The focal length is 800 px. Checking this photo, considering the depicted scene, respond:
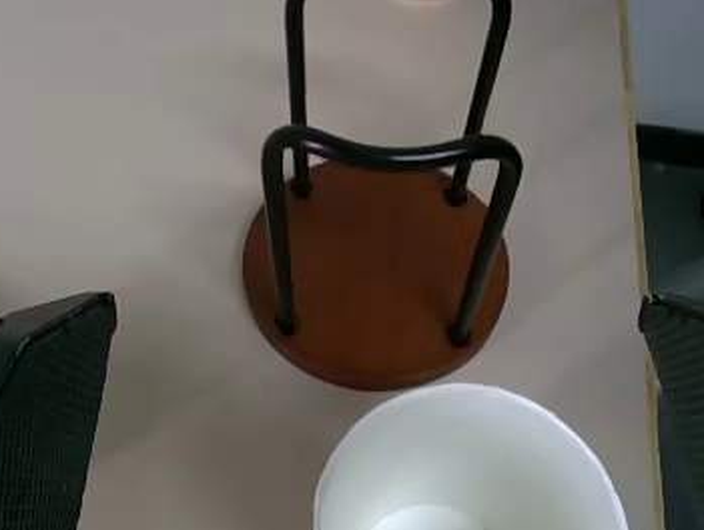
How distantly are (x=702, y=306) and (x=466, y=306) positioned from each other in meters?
0.175

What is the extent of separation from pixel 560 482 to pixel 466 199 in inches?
5.58

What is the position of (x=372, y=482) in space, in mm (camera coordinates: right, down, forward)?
(6, 66, 240)

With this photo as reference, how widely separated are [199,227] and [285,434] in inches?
3.90

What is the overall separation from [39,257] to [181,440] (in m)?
0.104

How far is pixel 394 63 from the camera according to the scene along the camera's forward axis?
0.389 meters

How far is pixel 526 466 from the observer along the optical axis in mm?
234

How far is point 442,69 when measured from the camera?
1.274ft

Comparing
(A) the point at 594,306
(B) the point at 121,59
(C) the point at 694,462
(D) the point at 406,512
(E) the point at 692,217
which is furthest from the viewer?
(E) the point at 692,217

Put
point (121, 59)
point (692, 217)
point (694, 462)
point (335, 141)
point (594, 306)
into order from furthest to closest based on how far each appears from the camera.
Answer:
point (692, 217)
point (121, 59)
point (594, 306)
point (335, 141)
point (694, 462)

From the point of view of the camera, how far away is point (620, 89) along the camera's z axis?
1.262ft

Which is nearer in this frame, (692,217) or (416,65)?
(416,65)

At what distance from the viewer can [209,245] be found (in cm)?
33.1

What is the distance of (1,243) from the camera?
1.079ft

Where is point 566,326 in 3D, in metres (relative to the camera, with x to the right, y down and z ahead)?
(0.084, 0.024, 0.319)

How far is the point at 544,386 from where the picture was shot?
1.007ft

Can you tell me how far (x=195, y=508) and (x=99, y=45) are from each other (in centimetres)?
24.0

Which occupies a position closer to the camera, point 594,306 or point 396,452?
point 396,452

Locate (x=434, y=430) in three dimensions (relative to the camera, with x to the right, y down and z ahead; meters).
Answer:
(0.023, 0.047, 0.229)

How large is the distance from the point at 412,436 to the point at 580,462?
0.046 m

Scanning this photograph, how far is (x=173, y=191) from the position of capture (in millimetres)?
345

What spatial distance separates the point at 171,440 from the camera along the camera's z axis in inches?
11.30
